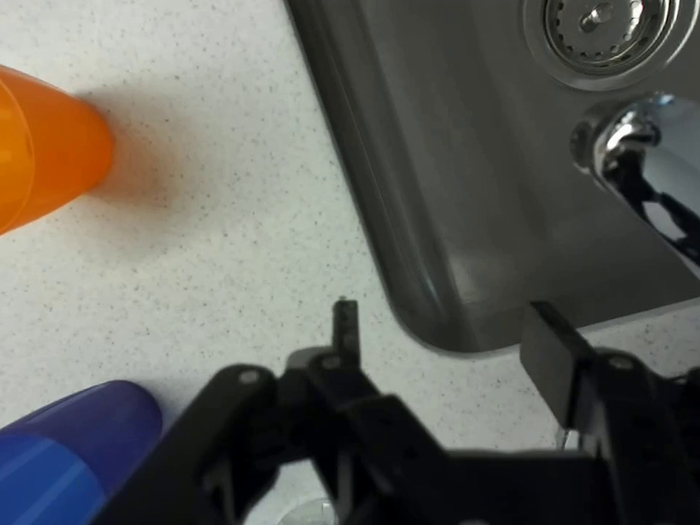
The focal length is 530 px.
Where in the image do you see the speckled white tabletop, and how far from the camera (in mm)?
[235,240], 295 mm

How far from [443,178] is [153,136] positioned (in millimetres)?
221

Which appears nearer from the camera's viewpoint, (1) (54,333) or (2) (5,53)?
(2) (5,53)

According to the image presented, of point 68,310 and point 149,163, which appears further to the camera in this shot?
point 68,310

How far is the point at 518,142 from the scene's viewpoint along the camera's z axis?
0.408 m

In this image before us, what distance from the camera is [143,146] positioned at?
288 mm

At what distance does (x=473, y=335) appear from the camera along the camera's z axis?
0.338 metres

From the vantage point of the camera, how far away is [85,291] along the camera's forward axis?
31.5cm

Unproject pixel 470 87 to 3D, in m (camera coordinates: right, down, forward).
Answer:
(0.090, -0.131, 0.402)

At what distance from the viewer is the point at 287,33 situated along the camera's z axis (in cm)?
26.4

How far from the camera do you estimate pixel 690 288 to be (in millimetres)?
344

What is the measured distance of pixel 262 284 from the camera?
0.981 ft

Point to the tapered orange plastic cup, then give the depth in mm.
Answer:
(9,146), 286 mm

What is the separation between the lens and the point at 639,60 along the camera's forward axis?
0.394m

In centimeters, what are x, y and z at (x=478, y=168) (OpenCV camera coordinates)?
(9.9, -7.3, 41.4)

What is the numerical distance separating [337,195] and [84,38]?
156mm

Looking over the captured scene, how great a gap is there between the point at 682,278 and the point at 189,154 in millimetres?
329

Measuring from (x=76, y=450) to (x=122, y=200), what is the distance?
0.435 feet
